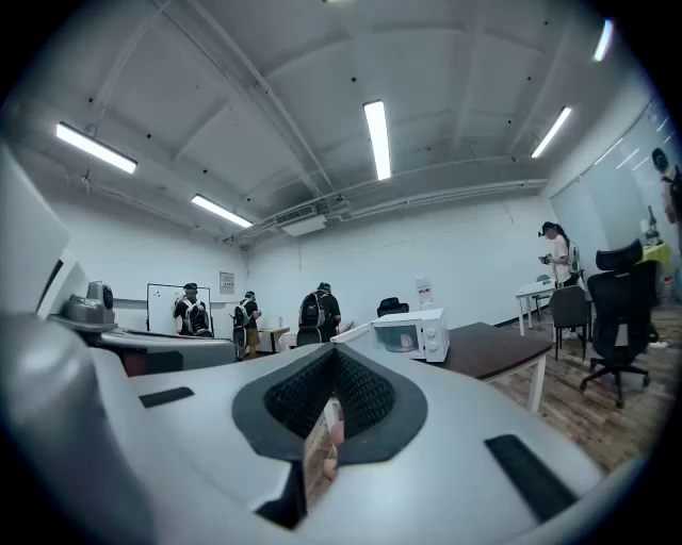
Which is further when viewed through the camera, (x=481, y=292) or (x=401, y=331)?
(x=481, y=292)

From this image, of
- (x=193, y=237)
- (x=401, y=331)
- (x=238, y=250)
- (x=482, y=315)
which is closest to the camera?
(x=401, y=331)

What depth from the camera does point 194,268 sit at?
2.888 metres

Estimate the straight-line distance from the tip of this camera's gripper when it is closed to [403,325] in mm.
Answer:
903

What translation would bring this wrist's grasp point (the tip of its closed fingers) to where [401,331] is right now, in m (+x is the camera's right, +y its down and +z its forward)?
(0.430, 0.378, 0.913)

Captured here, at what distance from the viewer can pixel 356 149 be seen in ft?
8.056

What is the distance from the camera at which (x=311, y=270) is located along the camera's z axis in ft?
12.245

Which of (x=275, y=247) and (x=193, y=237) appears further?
(x=275, y=247)

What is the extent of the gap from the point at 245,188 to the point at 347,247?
242.6 cm

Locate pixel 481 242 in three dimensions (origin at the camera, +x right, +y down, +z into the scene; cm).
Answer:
(288.9, -53.7, 264.2)

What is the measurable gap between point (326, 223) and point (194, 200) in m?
2.730

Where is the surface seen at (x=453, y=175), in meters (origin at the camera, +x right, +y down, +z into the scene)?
(2.489, -2.038, 2.794)

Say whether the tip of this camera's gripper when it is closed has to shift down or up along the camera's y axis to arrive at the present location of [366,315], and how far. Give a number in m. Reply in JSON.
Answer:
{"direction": "down", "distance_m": 0.911}

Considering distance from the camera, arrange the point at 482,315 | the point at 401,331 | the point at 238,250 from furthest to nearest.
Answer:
the point at 238,250 → the point at 482,315 → the point at 401,331

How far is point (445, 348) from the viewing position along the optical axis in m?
0.781

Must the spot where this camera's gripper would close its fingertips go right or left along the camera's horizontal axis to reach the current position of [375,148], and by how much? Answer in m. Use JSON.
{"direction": "right", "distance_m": 0.447}

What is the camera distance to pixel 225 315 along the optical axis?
3.418 meters

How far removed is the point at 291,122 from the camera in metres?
1.651

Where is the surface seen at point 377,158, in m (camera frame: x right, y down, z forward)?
(0.497, -1.423, 1.812)

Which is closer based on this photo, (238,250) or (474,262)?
(474,262)

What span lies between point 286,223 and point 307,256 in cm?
98.0

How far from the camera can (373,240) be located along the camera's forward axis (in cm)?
339.3

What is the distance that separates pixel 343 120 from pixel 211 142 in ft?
6.469

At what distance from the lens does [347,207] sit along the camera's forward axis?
3.041 m

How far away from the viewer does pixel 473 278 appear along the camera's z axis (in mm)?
2602

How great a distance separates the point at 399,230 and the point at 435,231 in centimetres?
75.6

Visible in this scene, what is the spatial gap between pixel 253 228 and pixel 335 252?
6.997ft
